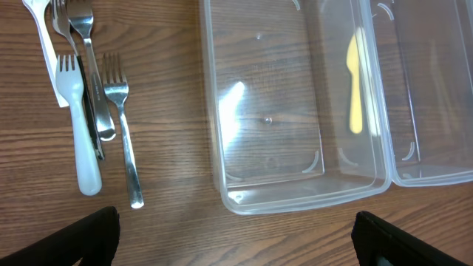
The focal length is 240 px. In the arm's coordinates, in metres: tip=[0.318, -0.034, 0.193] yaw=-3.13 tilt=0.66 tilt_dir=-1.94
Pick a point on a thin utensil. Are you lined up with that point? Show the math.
Thin utensil: pixel (69, 83)
Going straight down, the gripper lands at: (189, 185)
Gap right in the picture: about -0.133 m
Gap up in the picture: about 0.109 m
Picture right, in the arm's axes = (cos(yaw), sin(yaw)) = (cos(-3.13), sin(-3.13)) = (-1.000, -0.012)
Picture up, in the arm's axes = (-sin(yaw), cos(yaw)) = (0.012, -1.000)
Move = gap right * picture right + gap up * picture up = -0.133 * (-1.000, -0.012) + 0.109 * (0.012, -1.000) = (0.134, -0.107) m
Goal = tip + move = (0.318, -0.034) + (0.134, -0.107) = (0.452, -0.141) m
Distance to move = sqrt(0.134^2 + (-0.107)^2) = 0.171 m
Lined up (within 0.02 m)? 0.171 >= 0.02, so no
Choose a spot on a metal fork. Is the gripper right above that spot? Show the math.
Metal fork: pixel (60, 17)
Going straight down, the gripper lands at: (189, 185)
Gap right in the picture: about -0.151 m
Gap up in the picture: about 0.186 m
Picture right, in the arm's axes = (cos(yaw), sin(yaw)) = (cos(-3.13), sin(-3.13)) = (-1.000, -0.012)
Picture up, in the arm's axes = (-sin(yaw), cos(yaw)) = (0.012, -1.000)
Move = gap right * picture right + gap up * picture up = -0.151 * (-1.000, -0.012) + 0.186 * (0.012, -1.000) = (0.153, -0.184) m
Goal = tip + move = (0.318, -0.034) + (0.153, -0.184) = (0.471, -0.218) m
Distance to move = sqrt(0.153^2 + (-0.184)^2) = 0.239 m
Lined up (within 0.02 m)? 0.239 >= 0.02, so no
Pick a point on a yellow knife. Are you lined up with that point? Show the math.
Yellow knife: pixel (352, 55)
Going straight down, the gripper lands at: (189, 185)
Gap right in the picture: about 0.185 m
Gap up in the picture: about 0.159 m
Picture right, in the arm's axes = (cos(yaw), sin(yaw)) = (cos(-3.13), sin(-3.13)) = (-1.000, -0.012)
Picture up, in the arm's axes = (-sin(yaw), cos(yaw)) = (0.012, -1.000)
Move = gap right * picture right + gap up * picture up = 0.185 * (-1.000, -0.012) + 0.159 * (0.012, -1.000) = (-0.183, -0.161) m
Goal = tip + move = (0.318, -0.034) + (-0.183, -0.161) = (0.135, -0.195) m
Distance to move = sqrt((-0.183)^2 + (-0.161)^2) = 0.244 m
Lined up (within 0.02 m)? 0.244 >= 0.02, so no
